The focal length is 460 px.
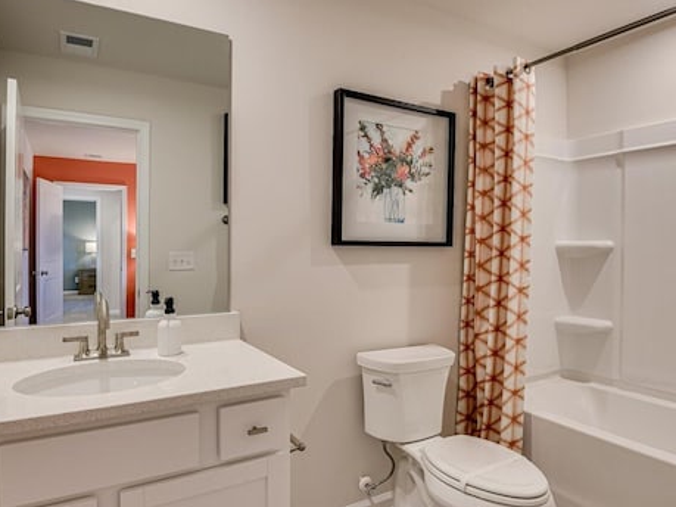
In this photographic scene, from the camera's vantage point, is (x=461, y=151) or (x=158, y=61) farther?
(x=461, y=151)

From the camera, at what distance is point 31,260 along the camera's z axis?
1476mm

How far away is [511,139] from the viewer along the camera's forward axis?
2220 millimetres

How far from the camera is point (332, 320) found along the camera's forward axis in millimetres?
2038

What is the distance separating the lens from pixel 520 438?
7.27 feet

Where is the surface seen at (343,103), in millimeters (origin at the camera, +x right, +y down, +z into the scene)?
(24, -651, 2013)

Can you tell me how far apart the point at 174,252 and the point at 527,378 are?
2.13 metres

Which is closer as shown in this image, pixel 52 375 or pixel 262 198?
pixel 52 375

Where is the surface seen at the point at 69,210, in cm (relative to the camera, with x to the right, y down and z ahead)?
(-92, -15, 155)

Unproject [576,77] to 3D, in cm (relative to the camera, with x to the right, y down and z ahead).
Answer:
(147, -108, 290)

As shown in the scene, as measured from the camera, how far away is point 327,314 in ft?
6.64

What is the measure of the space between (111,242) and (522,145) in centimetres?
184

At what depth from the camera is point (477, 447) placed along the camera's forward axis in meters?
1.86

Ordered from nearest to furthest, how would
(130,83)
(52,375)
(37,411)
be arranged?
1. (37,411)
2. (52,375)
3. (130,83)

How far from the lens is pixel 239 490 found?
122cm

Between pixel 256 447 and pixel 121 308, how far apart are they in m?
0.73

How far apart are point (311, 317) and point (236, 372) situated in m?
0.70

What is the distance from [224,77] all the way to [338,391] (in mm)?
1395

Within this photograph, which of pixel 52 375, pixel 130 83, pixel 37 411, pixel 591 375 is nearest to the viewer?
pixel 37 411

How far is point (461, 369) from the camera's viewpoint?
2.39 metres

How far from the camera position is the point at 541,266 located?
9.03ft

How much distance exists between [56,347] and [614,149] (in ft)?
9.49

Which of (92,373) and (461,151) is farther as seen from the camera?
(461,151)
